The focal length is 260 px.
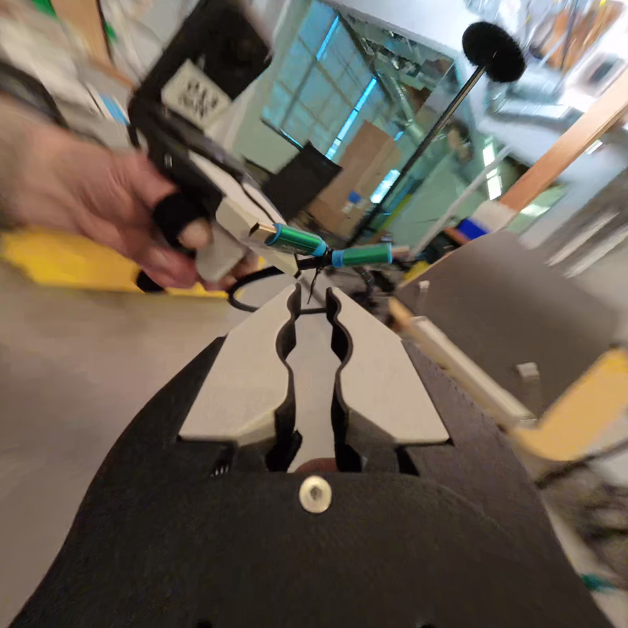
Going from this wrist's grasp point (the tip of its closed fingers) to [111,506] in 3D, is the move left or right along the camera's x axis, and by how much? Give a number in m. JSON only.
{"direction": "left", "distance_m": 0.040}

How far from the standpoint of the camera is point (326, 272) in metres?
2.679

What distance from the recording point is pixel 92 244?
29.5 cm

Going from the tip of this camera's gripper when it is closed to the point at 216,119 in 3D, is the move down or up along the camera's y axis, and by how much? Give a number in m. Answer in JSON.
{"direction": "up", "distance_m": 0.138}

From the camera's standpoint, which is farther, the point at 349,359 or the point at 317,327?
the point at 317,327

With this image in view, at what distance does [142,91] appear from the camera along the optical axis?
0.592 ft

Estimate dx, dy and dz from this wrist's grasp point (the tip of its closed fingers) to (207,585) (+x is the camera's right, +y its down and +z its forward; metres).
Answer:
(-0.016, 0.055, -0.113)

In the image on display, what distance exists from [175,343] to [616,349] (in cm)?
67.5

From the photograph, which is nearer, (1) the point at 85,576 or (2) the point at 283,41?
(1) the point at 85,576

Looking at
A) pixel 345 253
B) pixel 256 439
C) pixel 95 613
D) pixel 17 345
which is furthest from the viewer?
pixel 17 345

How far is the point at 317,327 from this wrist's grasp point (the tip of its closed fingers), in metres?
0.454

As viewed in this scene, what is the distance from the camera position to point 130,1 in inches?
57.04

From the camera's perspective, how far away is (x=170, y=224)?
6.21 inches

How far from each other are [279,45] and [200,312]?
17.866 feet

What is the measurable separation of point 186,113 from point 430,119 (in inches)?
155.75

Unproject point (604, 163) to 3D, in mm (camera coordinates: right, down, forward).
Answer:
(3172, -1646, 2879)

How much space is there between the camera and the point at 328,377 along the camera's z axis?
482mm

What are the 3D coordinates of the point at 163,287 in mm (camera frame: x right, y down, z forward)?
(-123, -22, 215)

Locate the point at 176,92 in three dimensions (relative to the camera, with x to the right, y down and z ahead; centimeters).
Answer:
(-9.4, -15.0, 17.9)

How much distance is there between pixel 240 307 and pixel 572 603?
36.4 cm

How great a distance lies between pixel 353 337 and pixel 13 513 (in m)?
0.261

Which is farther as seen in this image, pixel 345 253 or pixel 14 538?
pixel 14 538

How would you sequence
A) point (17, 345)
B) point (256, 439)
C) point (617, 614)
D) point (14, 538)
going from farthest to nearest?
point (617, 614), point (17, 345), point (14, 538), point (256, 439)

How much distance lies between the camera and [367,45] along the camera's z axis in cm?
441.3

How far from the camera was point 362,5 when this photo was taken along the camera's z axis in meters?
3.135

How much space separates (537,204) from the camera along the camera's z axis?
3.343m

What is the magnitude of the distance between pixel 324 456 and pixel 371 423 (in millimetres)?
326
